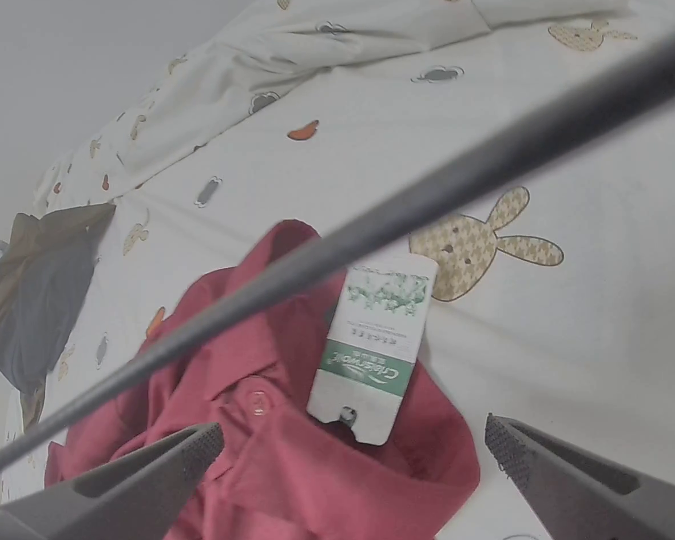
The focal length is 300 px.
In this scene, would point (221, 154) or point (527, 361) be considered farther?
point (221, 154)

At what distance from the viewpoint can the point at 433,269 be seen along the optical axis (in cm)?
15.7

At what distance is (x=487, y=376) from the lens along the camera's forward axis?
124 mm

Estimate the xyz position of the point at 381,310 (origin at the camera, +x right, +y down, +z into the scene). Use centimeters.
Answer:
(2.4, 2.2, 15.9)

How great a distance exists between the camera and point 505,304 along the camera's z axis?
0.134 meters

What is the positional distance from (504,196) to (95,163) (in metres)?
1.001

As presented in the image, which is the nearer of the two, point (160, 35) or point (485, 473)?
point (485, 473)

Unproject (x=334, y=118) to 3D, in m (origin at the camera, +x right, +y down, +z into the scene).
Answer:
(-0.004, -0.149, 0.275)

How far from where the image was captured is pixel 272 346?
13.1cm

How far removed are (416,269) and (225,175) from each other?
10.75 inches

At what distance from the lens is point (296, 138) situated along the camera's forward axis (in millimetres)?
290

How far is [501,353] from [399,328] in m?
0.053

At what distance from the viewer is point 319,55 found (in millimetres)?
308

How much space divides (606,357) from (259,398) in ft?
0.517

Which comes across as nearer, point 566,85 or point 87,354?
point 566,85

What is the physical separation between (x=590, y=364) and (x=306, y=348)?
0.454 feet

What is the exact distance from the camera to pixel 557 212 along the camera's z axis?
138 millimetres

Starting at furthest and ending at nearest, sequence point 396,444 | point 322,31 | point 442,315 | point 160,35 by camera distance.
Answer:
point 160,35
point 322,31
point 442,315
point 396,444

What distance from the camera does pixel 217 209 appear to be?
1.002 ft

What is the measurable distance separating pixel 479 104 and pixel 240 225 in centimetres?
22.8

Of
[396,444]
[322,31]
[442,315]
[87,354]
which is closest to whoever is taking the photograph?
[396,444]

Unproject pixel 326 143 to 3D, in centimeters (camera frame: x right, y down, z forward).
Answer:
(-1.1, -11.6, 26.1)

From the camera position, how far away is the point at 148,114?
18.28 inches
